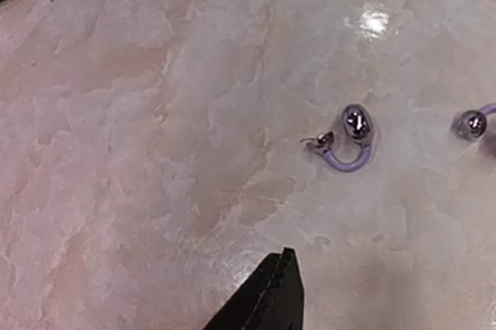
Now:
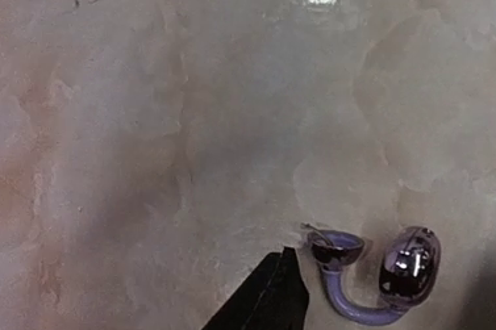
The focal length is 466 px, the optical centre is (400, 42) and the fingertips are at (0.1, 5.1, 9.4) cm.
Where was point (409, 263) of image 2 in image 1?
[354, 120]
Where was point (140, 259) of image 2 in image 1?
[221, 104]
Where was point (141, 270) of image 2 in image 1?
[220, 109]
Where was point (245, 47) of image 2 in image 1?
[307, 10]
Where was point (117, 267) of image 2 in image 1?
[206, 106]
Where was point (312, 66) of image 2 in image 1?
[339, 26]
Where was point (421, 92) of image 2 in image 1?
[392, 49]
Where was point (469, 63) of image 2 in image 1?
[422, 41]
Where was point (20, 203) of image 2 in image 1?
[153, 67]
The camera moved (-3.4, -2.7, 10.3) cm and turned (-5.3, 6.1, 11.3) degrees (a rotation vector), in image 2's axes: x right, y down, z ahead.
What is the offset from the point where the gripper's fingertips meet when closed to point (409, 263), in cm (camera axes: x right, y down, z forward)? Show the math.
In image 1: (354, 120)
Lens distortion: too large to triangulate
Depth by eye ≈ 8.7 cm
Right of the camera ≈ 0.2 cm
Down from the camera ≈ 4.4 cm
From the fingertips = (right, down, depth) - fingertips = (0.2, 4.4, 8.7) - (0.1, 5.1, 9.4) = (0.1, -0.7, -0.7) cm
Is that point where the fingertips would close? yes
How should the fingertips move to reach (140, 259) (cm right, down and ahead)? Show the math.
In image 1: (221, 104)
Lens distortion: too large to triangulate
Depth by eye ≈ 9.6 cm
Right of the camera ≈ -6.5 cm
Down from the camera ≈ 5.5 cm
From the fingertips = (right, down, depth) - fingertips = (-6.5, 5.5, 9.6) - (0.1, 5.1, 9.4) = (-6.6, 0.4, 0.2) cm
Is that point where the fingertips would close? no
